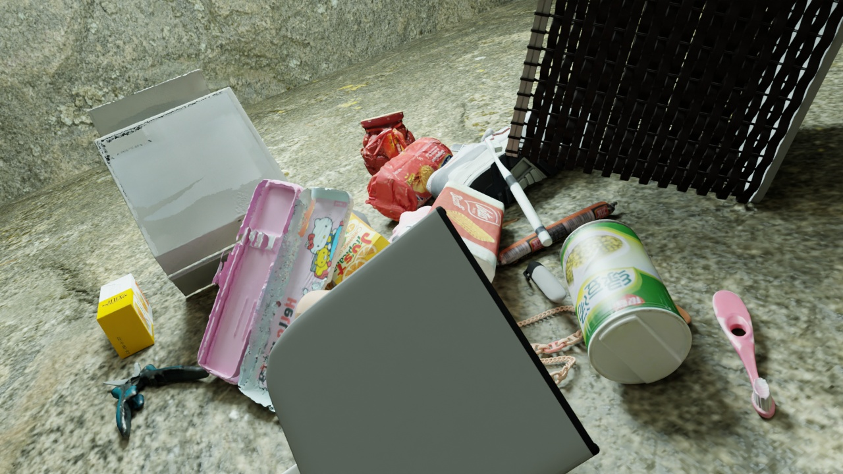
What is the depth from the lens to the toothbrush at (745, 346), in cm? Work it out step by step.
Edge pixels: (722, 290), (774, 414)
True size across the view ≈ 9.2 cm
Size in the image = √((774 − 722)² + (414 − 290)²) = 134 px
Focal length ≈ 600 px
Depth = focal length × true size / size in the image = 600 × 9.2 / 134 = 41.2 cm
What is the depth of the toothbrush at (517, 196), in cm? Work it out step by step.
Edge pixels: (484, 136), (549, 246)
True size across the view ≈ 14.2 cm
Size in the image = √((549 − 484)² + (246 − 136)²) = 128 px
Depth = focal length × true size / size in the image = 600 × 14.2 / 128 = 66.6 cm
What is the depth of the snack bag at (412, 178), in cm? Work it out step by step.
Edge pixels: (377, 210), (445, 145)
True size across the view ≈ 13.4 cm
Size in the image = √((445 − 377)² + (210 − 145)²) = 94 px
Depth = focal length × true size / size in the image = 600 × 13.4 / 94 = 85.5 cm
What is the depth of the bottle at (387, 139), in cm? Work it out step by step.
Edge pixels: (361, 156), (412, 133)
True size across the view ≈ 8.8 cm
Size in the image = √((412 − 361)² + (156 − 133)²) = 56 px
Depth = focal length × true size / size in the image = 600 × 8.8 / 56 = 94.3 cm
